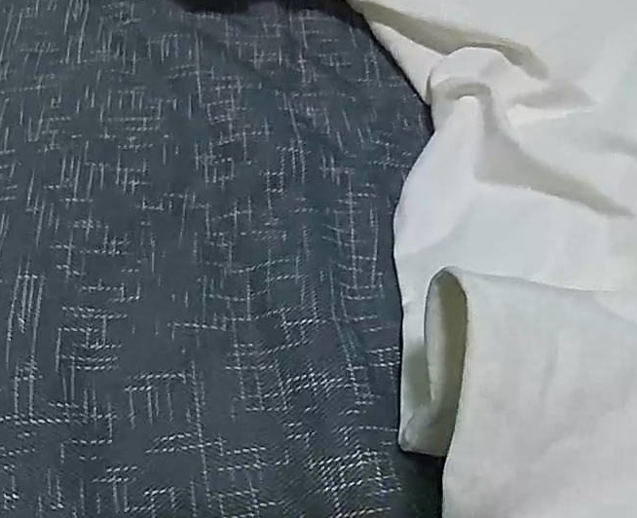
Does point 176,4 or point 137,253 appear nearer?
point 137,253

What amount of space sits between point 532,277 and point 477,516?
0.105m

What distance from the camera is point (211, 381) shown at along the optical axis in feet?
0.589

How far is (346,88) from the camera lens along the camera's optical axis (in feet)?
0.841

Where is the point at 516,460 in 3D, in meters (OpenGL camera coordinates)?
(0.051, -0.052, -0.144)

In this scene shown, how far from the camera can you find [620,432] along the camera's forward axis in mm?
156

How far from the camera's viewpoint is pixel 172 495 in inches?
6.25

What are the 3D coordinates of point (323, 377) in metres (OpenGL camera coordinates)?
(0.001, -0.037, -0.186)

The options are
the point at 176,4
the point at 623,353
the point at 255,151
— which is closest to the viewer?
the point at 623,353

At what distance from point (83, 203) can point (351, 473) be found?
5.18 inches

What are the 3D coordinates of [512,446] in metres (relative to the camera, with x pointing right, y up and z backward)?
(0.050, -0.048, -0.143)

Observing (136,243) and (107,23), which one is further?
(107,23)

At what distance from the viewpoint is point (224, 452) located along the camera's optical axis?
0.551ft

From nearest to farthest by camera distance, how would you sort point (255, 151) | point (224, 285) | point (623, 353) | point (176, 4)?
point (623, 353) → point (224, 285) → point (255, 151) → point (176, 4)

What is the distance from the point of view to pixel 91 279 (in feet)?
0.624

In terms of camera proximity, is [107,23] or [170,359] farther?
[107,23]

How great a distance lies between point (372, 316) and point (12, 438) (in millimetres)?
124

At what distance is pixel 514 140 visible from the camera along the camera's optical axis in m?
0.245

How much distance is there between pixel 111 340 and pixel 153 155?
74mm

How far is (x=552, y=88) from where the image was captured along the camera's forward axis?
0.269 m

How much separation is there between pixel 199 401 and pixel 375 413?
5.5cm

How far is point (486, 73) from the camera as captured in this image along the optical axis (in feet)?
0.862

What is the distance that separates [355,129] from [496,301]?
4.57 inches
